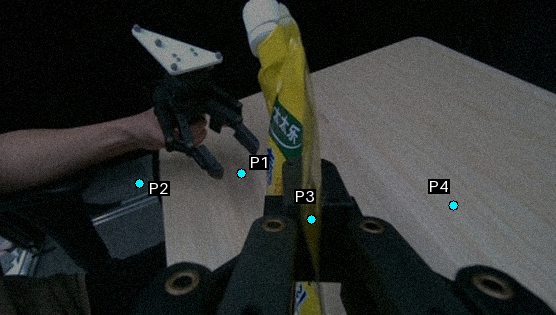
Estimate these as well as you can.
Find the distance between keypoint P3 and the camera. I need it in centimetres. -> 7.7
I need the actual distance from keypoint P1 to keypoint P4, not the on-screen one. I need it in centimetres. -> 28.1
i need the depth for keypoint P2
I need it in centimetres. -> 148.7
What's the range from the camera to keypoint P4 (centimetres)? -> 32.8
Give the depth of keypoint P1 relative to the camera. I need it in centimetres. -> 43.5
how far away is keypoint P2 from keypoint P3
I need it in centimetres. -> 159.2
